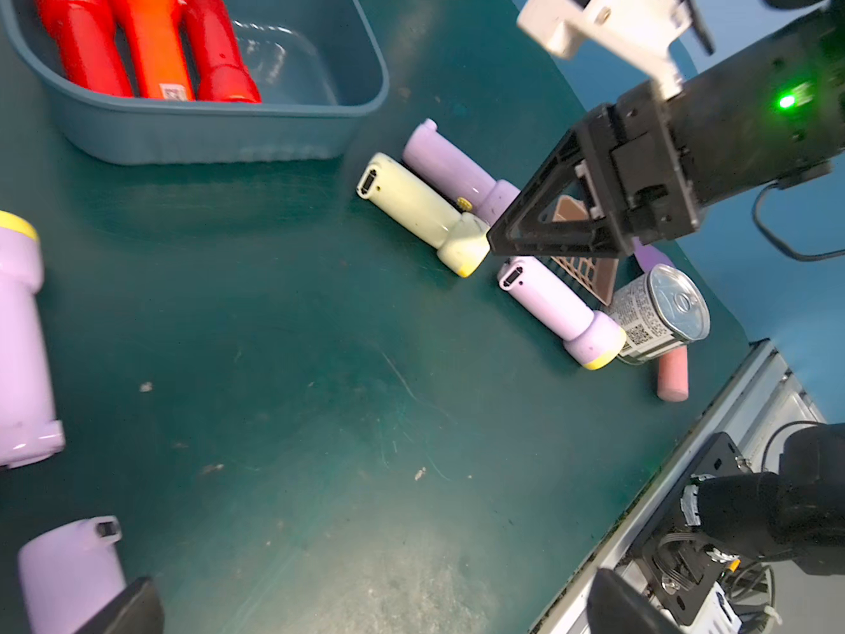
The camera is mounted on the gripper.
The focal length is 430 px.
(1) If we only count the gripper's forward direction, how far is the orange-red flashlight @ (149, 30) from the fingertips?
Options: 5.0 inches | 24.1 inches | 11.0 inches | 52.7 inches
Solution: 11.0 inches
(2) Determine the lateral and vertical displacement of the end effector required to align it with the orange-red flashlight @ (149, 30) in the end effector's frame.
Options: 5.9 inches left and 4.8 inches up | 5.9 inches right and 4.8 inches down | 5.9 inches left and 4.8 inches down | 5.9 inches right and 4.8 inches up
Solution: 5.9 inches left and 4.8 inches up
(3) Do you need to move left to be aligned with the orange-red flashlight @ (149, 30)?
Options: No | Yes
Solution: Yes
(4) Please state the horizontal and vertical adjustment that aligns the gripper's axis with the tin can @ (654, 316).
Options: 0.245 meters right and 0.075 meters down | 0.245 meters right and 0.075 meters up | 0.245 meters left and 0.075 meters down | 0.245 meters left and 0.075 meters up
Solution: 0.245 meters right and 0.075 meters down
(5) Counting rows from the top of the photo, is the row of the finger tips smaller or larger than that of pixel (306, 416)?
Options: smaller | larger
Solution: larger
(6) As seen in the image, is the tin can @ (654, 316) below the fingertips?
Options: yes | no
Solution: no
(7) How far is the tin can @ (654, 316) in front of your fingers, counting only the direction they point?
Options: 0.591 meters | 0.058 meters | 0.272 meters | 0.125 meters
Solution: 0.272 meters
